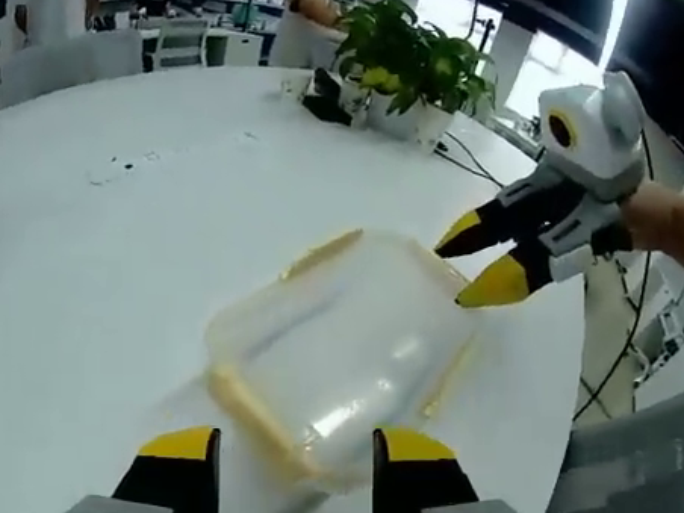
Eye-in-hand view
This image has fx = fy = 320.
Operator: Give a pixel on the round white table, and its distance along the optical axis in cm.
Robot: [46, 286], 17.6 centimetres
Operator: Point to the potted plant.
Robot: [416, 59]
